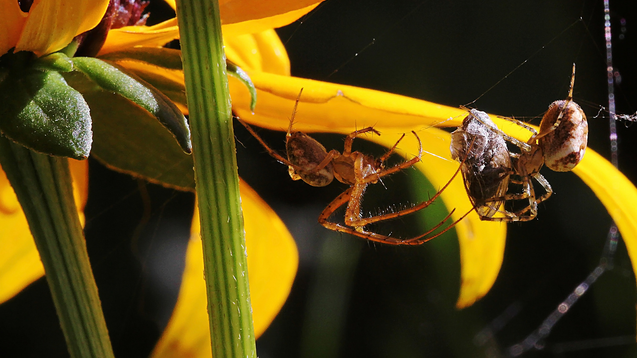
[request] Is it more than 100 millimeters from the camera to the spot at pixel (271, 62)? Answer yes or no.
[reply] No
[request] For this image, determine the depth of the brown spider at (349, 174).
[reply] About 54 millimeters from the camera.
[request] The spot at pixel (562, 154) — depth?
[reply] 51 millimeters, roughly.
[request] How far from the brown spider at (349, 174) is the spot at pixel (488, 180)?
[reply] The distance is about 8 millimeters.
[request] Please tell me the depth of the spot at pixel (488, 180) as seen from the camera.
[reply] Depth: 50 millimeters.
[request] distance camera the spot at pixel (20, 172)
[reply] Approximately 45 millimeters.
